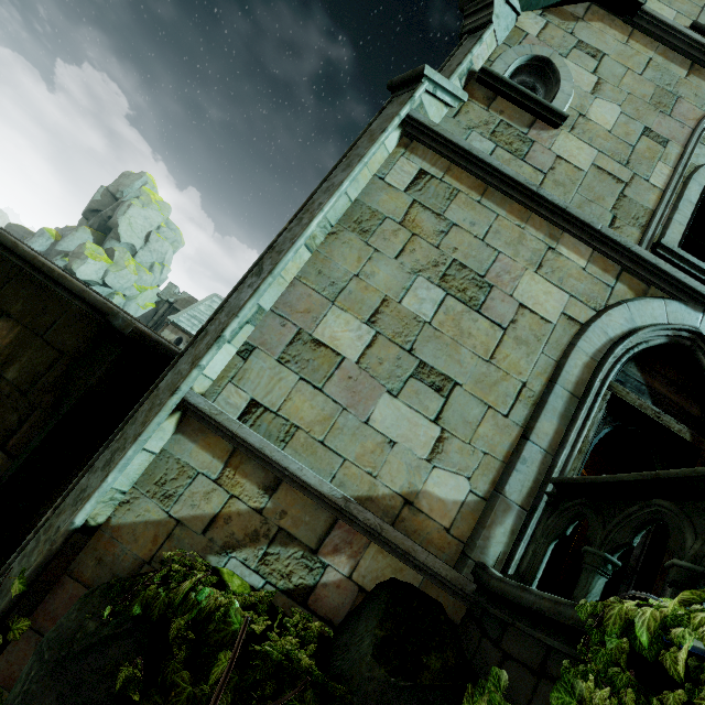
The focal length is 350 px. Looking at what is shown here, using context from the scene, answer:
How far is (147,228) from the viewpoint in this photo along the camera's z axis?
42.6 metres

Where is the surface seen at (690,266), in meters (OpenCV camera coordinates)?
(4.73, -1.21, 4.93)

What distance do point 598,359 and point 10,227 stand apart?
73.7m

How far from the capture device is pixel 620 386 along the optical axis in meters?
4.22

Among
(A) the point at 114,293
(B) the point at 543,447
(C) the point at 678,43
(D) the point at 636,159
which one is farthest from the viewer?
(A) the point at 114,293

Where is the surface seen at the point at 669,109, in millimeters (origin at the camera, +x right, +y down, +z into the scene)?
(5050, -3873, 5621)

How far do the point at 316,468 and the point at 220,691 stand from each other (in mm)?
1772

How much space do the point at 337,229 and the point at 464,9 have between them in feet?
15.1

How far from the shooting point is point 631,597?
3771mm

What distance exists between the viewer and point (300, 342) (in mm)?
3988

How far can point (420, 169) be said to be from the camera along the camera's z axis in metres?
4.67

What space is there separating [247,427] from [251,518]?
0.89m

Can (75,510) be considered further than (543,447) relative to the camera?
No

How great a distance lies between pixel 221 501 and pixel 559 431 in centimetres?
371

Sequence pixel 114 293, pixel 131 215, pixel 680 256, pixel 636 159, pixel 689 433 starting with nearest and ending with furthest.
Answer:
pixel 689 433
pixel 680 256
pixel 636 159
pixel 114 293
pixel 131 215

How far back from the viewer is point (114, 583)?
2.71 metres

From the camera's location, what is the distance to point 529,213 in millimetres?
4664

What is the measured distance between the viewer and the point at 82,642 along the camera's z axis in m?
2.56

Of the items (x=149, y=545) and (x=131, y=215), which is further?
(x=131, y=215)

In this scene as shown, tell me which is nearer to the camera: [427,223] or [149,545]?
[149,545]

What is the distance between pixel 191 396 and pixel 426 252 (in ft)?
10.4

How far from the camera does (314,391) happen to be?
388cm

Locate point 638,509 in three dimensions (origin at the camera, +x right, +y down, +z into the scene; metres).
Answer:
(2.18, 1.20, 2.69)
